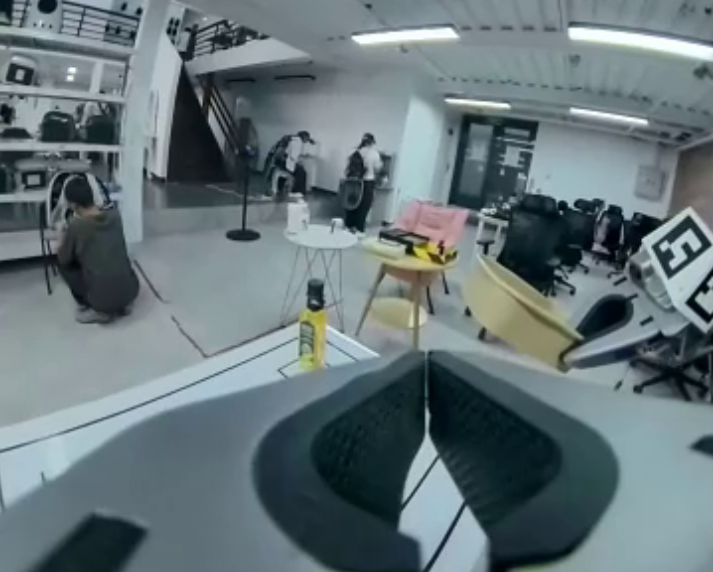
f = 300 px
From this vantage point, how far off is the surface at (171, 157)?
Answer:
Approximately 470.6cm.
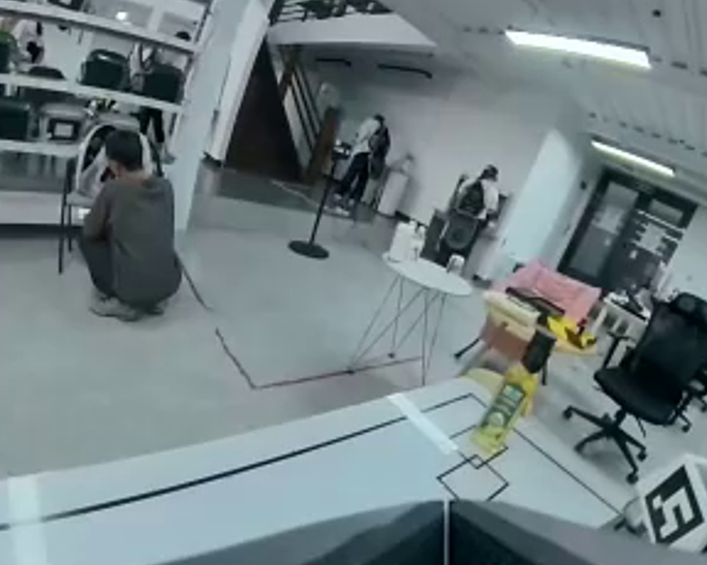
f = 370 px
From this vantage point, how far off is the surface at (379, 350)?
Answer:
Approximately 234.6cm.
